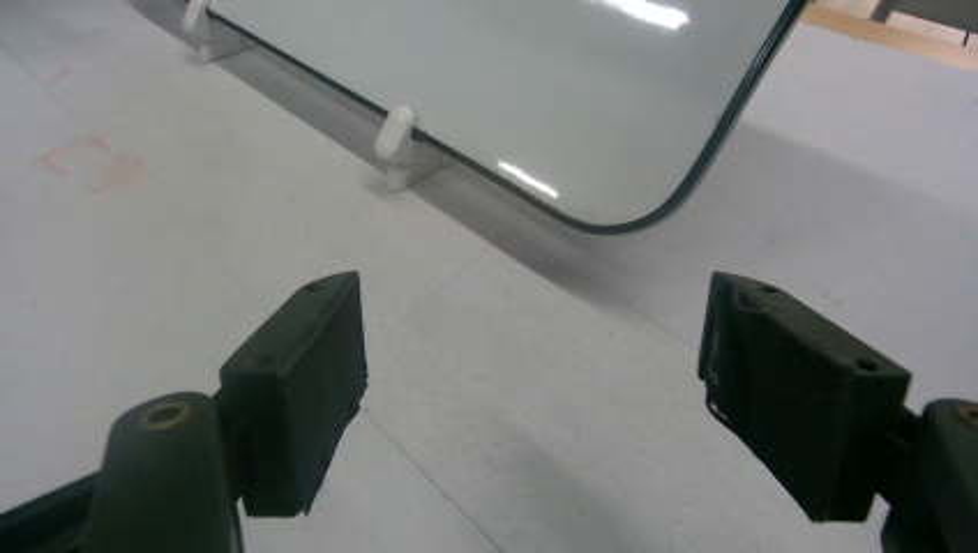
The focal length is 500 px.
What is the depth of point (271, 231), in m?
0.21
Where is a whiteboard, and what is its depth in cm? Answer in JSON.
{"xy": [582, 95], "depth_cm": 17.1}
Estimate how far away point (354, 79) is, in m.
0.22
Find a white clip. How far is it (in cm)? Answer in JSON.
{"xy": [416, 160], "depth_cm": 21.6}
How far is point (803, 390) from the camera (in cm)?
7.3
